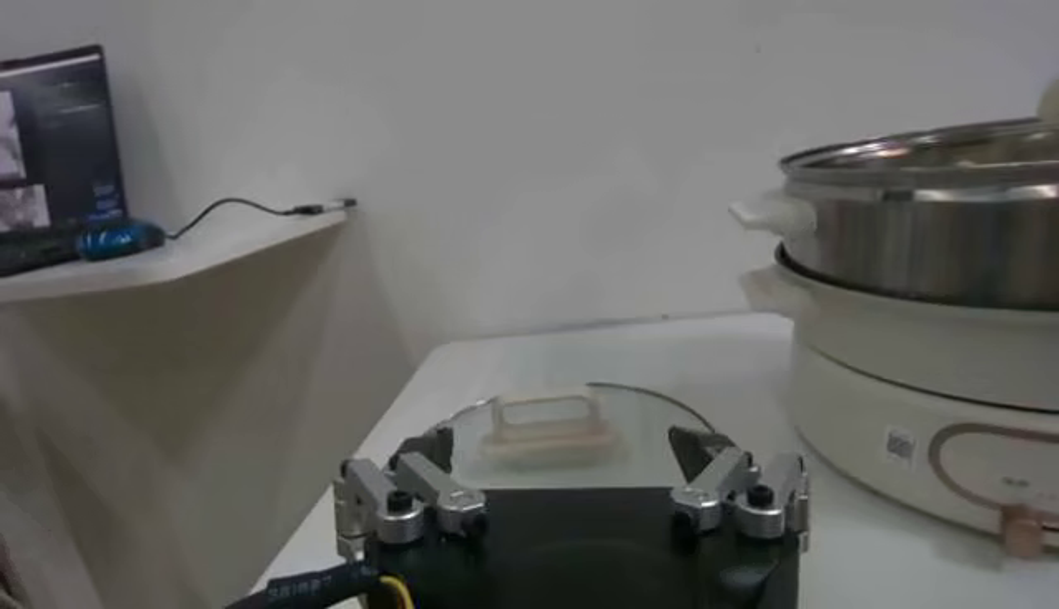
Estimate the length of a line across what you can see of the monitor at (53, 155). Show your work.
Actual span ≈ 22.9 cm
Edges: (39, 57), (64, 227)
Span in pixels = √((64 − 39)² + (227 − 57)²) = 172 px
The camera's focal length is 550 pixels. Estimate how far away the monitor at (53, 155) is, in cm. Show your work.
Depth = focal length × actual span ÷ span in pixels = 550 × 22.9 ÷ 172 = 73.2 cm
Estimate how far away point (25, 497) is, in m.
0.802
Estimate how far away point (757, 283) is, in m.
0.418
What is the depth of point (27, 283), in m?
0.471
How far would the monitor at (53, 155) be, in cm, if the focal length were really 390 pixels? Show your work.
Depth = focal length × actual span ÷ span in pixels = 390 × 22.9 ÷ 172 = 51.9 cm
